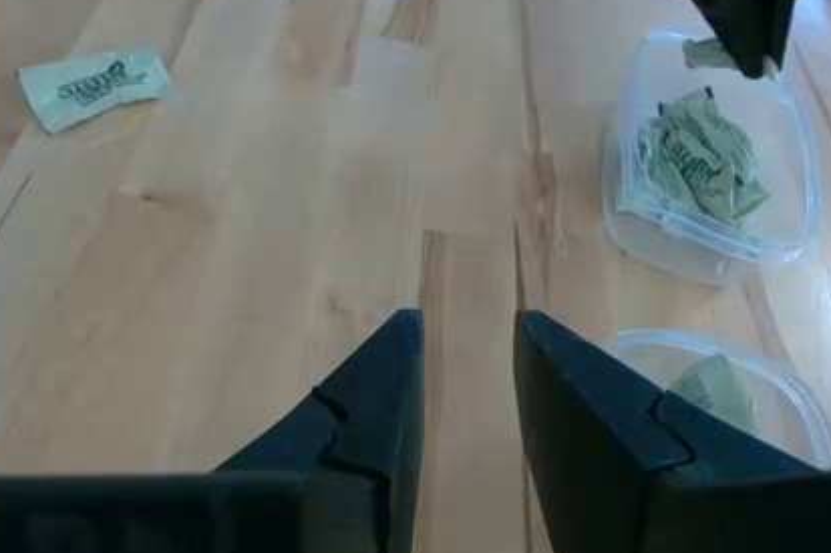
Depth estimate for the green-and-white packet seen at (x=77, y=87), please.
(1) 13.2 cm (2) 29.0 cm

(2)

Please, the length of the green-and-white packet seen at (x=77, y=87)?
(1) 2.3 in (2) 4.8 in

(1)

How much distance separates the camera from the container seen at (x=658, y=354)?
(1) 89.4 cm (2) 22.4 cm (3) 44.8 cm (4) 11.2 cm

(2)

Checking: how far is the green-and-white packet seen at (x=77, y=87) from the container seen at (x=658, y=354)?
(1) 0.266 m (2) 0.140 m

(1)

